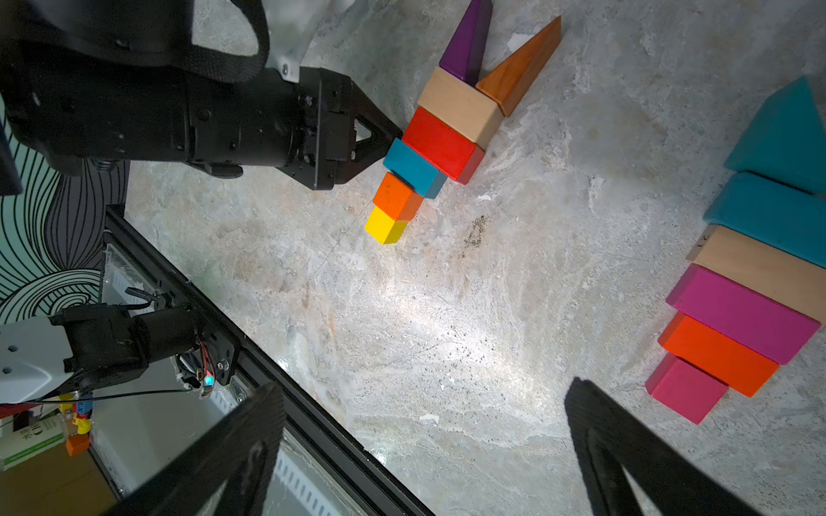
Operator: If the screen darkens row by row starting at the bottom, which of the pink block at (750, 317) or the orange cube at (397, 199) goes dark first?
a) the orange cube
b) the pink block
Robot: b) the pink block
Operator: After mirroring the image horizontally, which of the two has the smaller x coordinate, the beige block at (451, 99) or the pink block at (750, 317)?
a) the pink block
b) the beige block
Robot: a) the pink block
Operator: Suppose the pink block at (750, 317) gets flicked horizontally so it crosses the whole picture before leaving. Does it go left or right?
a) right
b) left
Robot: b) left
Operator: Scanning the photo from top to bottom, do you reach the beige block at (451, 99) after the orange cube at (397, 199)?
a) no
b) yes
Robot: a) no
